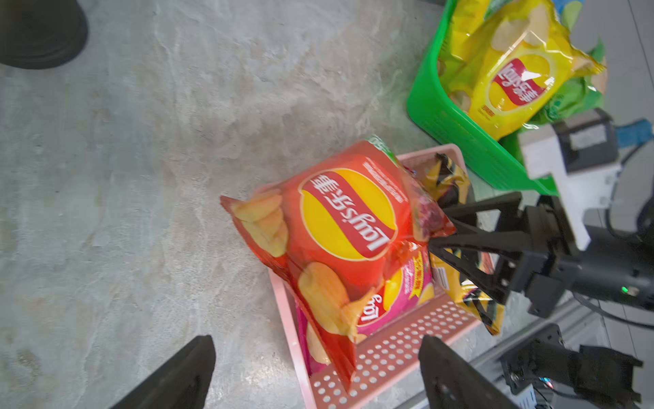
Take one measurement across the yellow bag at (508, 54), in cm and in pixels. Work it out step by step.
True size ≈ 15.5 cm
Edges: (485, 21), (543, 105)
Size in the image = √((543 − 485)² + (105 − 21)²) = 102 px
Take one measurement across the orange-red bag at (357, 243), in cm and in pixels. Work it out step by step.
True size ≈ 15.0 cm
Edges: (291, 288), (428, 195)
Size in the image = √((428 − 291)² + (288 − 195)²) = 166 px
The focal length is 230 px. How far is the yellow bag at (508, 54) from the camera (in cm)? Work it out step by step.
Depth = focal length × true size / size in the image = 230 × 15.5 / 102 = 35.0 cm
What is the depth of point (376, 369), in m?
0.28
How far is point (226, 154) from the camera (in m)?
0.32
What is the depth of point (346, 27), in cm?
40.9
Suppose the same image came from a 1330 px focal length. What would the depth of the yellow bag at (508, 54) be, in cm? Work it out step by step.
Depth = focal length × true size / size in the image = 1330 × 15.5 / 102 = 202.1 cm
